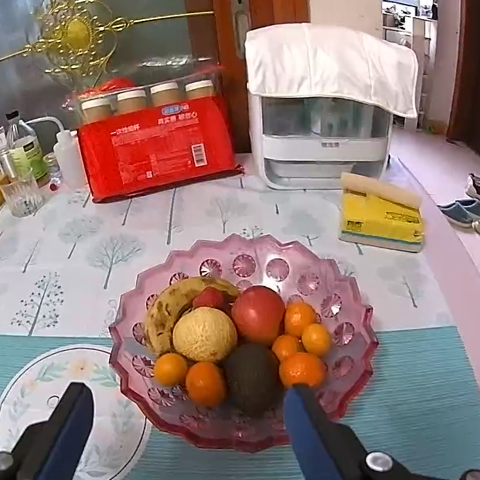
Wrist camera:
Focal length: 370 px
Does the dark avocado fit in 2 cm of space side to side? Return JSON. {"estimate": false}
